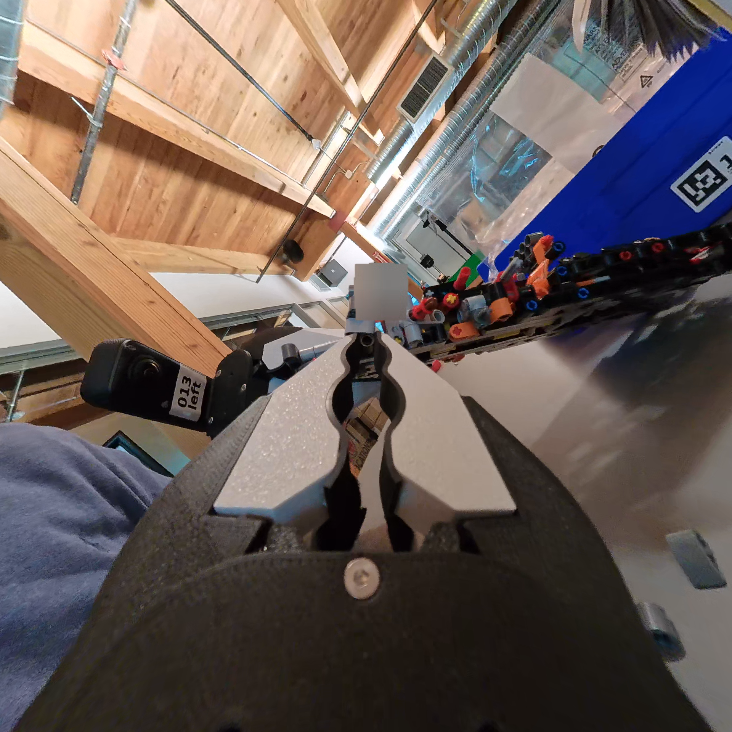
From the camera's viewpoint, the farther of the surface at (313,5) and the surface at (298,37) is the surface at (298,37).
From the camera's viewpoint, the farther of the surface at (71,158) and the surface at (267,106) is the surface at (267,106).
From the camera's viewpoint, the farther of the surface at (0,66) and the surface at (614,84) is the surface at (0,66).
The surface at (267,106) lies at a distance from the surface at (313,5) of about 1.00 meters.
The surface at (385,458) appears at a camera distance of 0.08 meters.
